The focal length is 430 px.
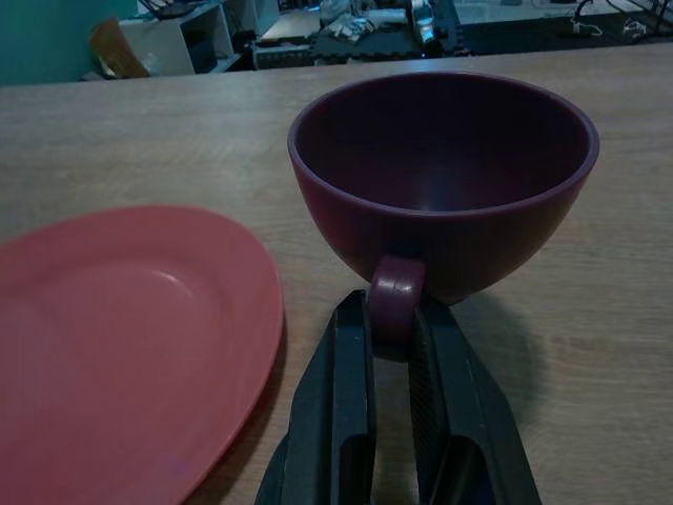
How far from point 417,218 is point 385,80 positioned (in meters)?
0.080

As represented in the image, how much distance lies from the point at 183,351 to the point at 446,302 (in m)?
0.118

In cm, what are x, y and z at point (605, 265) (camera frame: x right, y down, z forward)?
(12.7, 0.9, 20.0)

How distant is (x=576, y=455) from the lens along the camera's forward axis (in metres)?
0.135

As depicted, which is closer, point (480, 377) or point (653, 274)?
point (480, 377)

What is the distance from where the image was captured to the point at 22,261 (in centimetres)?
22.8

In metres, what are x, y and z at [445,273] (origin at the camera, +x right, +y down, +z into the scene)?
(0.027, 0.006, 0.105)

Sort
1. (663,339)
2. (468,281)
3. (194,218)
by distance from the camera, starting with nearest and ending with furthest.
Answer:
(468,281) < (663,339) < (194,218)

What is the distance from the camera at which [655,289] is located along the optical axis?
0.187 meters

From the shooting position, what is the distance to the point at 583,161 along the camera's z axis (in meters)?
0.106

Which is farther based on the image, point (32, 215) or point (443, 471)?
point (32, 215)

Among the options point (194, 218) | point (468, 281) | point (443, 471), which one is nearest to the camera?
point (443, 471)

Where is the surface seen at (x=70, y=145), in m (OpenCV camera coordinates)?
(-0.232, -0.089, 0.372)

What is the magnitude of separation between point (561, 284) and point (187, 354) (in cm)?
16.9

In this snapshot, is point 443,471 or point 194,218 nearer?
point 443,471

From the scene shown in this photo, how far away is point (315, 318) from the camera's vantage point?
193 millimetres

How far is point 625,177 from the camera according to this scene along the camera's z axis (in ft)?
0.836

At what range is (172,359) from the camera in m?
0.182

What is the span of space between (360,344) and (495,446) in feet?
0.093

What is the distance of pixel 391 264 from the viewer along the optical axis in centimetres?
9.9

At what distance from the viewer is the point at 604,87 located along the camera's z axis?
0.362m

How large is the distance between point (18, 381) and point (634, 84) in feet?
1.544
